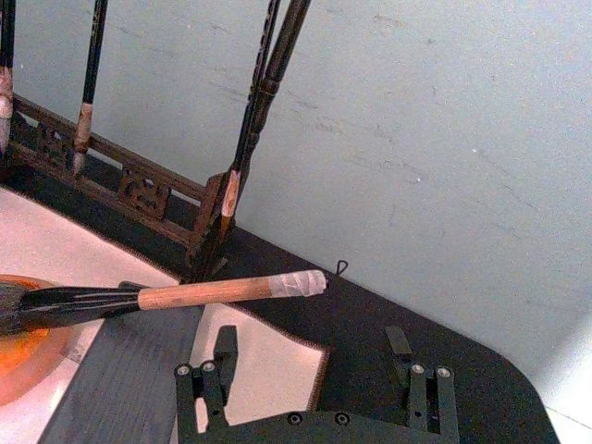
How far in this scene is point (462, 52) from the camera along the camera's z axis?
14.12 inches

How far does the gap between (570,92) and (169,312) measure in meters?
0.410

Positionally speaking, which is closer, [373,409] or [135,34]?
[373,409]

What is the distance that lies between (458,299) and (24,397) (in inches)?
17.16

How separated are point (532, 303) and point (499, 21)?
1.026 feet

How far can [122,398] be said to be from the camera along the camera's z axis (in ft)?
0.665

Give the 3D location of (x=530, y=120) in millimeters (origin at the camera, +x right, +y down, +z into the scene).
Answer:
(239, -103, 364)

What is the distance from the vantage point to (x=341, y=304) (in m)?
0.419

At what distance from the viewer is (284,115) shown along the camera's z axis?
16.87 inches

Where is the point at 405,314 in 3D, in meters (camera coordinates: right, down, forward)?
(0.138, 0.113, 0.448)

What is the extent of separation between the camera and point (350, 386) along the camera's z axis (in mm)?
319

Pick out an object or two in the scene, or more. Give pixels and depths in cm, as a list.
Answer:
- brush [208, 292]: 22.1 cm

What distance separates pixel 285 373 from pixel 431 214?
246 mm

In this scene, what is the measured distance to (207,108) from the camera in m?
0.452

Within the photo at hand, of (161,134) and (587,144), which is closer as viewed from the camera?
(587,144)

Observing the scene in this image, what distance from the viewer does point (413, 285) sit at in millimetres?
459

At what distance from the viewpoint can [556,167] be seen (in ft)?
1.221

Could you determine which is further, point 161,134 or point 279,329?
point 161,134
